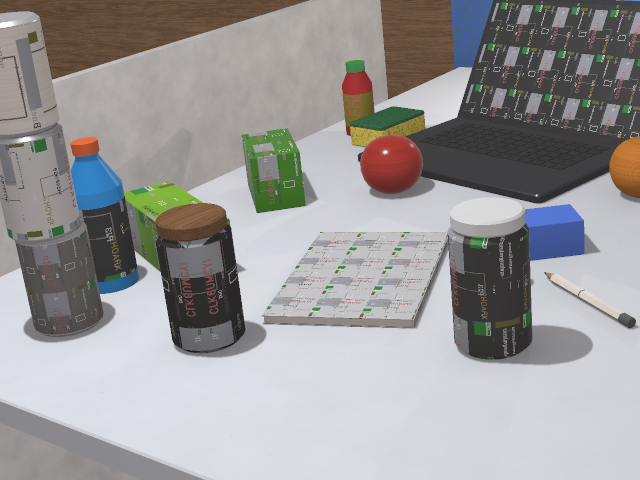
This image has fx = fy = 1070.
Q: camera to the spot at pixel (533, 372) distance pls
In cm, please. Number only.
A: 95.6
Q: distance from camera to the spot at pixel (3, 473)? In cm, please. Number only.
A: 159.0
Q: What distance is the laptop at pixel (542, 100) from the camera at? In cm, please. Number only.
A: 160.6
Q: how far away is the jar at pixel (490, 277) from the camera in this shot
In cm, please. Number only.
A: 94.8
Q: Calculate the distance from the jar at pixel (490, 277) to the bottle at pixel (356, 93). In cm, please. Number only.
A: 79.0
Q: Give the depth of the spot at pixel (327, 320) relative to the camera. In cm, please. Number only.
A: 108.5
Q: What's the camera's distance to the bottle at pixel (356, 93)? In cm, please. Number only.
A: 168.7
